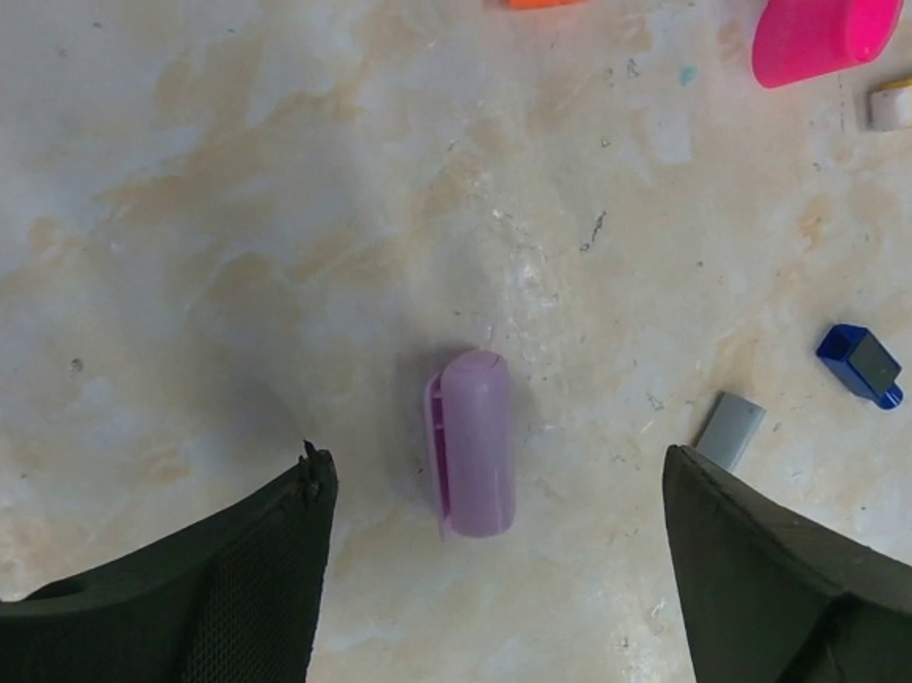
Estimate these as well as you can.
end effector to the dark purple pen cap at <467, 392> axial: 0.012m
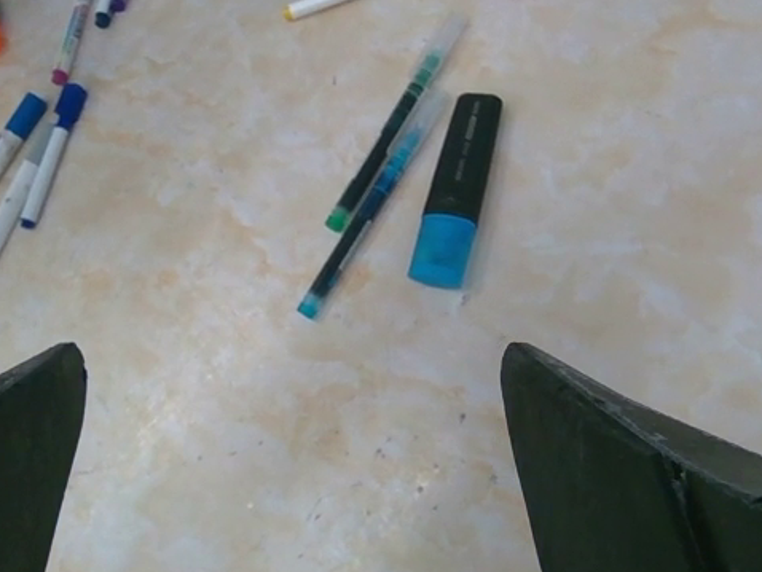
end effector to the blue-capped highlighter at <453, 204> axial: 0.157m
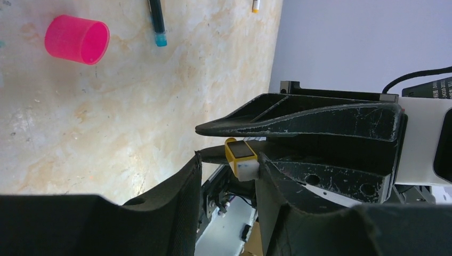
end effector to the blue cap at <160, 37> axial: 0.114m
